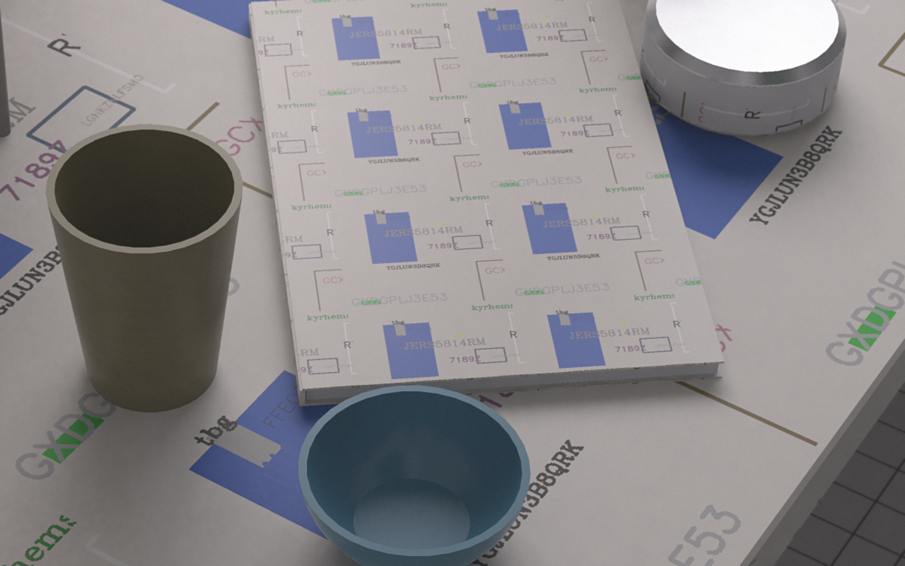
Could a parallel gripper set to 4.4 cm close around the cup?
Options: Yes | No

No

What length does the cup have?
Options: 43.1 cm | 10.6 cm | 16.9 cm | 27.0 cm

10.6 cm

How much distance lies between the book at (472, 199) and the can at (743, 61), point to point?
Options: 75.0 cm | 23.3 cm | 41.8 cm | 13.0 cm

13.0 cm

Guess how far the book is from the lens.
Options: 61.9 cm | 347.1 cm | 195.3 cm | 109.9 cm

109.9 cm

